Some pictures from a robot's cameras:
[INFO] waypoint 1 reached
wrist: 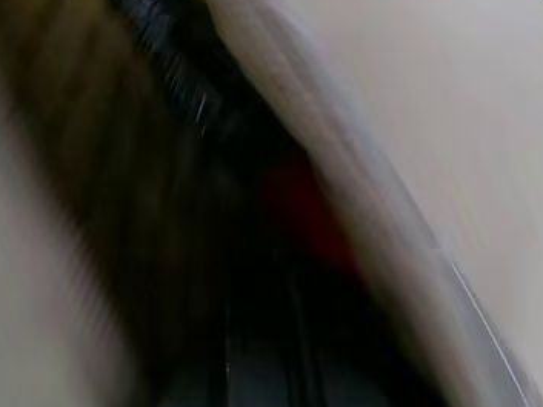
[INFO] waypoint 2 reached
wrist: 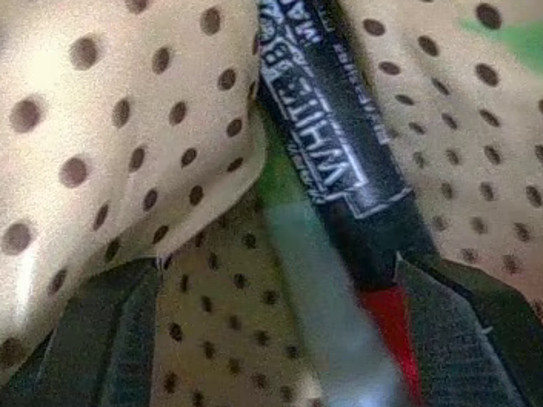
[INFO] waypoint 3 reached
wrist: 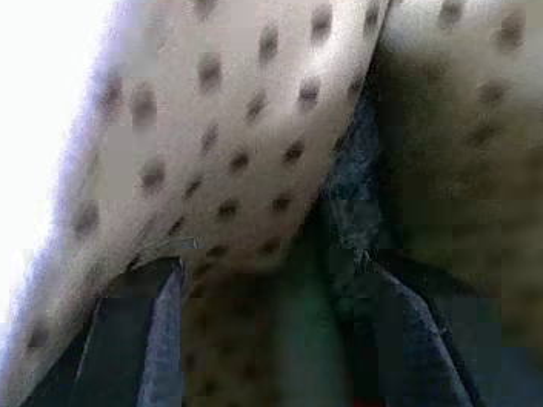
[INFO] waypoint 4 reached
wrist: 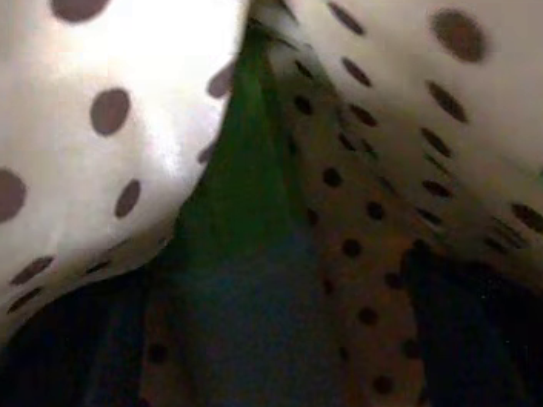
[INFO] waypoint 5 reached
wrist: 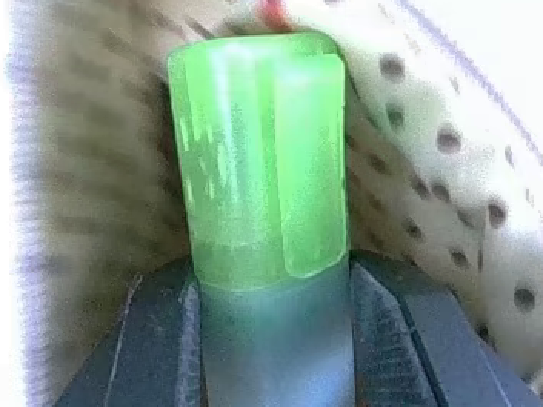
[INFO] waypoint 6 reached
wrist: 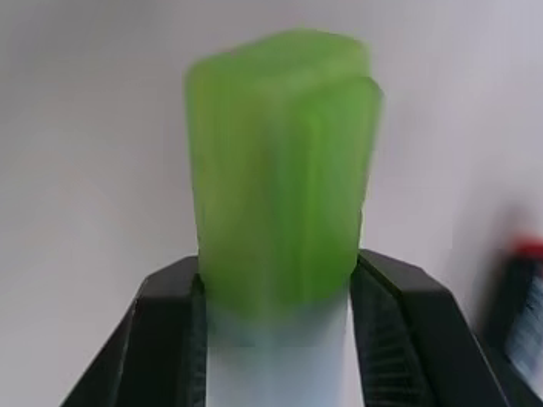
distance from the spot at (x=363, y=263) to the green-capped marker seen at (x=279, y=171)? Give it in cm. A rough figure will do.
2 centimetres

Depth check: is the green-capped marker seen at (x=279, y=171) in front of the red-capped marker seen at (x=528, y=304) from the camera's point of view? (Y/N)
Y

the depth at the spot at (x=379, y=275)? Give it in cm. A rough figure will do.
8 centimetres

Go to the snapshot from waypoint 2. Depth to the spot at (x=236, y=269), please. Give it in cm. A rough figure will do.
15 centimetres

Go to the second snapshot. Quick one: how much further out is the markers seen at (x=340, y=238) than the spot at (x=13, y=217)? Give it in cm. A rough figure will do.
7 centimetres

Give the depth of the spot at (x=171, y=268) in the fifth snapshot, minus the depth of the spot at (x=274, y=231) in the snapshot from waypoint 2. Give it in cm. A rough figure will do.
-6 centimetres

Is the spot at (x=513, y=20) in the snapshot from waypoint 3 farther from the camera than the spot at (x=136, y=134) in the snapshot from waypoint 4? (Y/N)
Y

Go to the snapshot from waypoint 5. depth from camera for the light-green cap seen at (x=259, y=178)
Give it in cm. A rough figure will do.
8 centimetres

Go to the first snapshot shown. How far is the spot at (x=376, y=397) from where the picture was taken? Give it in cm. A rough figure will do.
6 centimetres

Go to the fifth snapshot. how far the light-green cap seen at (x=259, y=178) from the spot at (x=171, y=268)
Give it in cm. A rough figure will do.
2 centimetres

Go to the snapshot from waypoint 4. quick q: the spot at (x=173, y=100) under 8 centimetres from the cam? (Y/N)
Y

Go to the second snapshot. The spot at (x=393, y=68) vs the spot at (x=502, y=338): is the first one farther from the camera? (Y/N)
Y

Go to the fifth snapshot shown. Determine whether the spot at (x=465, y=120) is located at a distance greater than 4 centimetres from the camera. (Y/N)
Y

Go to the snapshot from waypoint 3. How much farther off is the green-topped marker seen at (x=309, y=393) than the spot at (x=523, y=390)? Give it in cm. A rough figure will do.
5 centimetres

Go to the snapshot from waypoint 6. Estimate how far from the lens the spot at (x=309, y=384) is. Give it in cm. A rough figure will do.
10 centimetres

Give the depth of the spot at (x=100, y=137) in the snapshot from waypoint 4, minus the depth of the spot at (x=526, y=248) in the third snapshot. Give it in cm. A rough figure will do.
-4 centimetres

